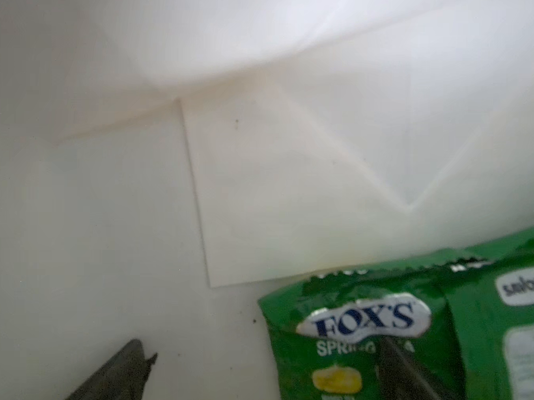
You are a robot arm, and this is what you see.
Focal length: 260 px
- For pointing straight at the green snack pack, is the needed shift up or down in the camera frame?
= up
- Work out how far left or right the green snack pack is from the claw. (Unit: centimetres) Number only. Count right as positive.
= +7.9
